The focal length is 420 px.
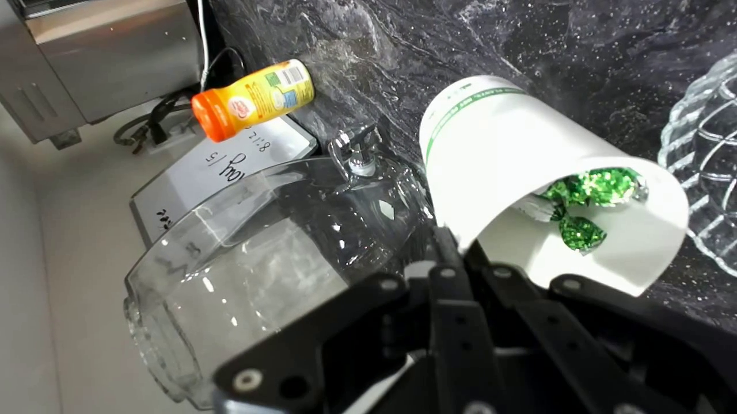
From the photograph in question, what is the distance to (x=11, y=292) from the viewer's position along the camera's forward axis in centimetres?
63.7

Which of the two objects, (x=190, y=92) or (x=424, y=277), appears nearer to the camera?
(x=424, y=277)

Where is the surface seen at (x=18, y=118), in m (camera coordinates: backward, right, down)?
(-0.897, -0.750, -0.189)

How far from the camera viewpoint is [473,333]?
0.093 meters

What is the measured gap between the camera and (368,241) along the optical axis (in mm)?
503

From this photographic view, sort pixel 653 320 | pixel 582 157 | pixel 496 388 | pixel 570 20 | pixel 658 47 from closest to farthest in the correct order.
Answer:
pixel 496 388, pixel 653 320, pixel 582 157, pixel 658 47, pixel 570 20

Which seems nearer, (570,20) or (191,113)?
(570,20)

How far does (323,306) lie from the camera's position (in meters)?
0.110

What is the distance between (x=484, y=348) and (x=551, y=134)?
8.5 cm

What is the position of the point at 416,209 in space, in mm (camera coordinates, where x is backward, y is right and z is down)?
(-530, 55, 2)

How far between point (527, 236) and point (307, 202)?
32.3 centimetres

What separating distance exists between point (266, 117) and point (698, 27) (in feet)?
1.756

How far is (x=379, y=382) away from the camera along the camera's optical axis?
117 millimetres

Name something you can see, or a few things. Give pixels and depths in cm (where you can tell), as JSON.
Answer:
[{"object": "cup", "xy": [526, 152], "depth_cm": 13.9}, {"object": "big clear drink dispenser", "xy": [270, 275]}]

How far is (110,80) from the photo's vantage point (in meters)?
0.927

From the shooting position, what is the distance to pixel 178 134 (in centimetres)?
106.7

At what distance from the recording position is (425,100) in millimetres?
426

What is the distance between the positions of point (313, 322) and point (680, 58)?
241 millimetres
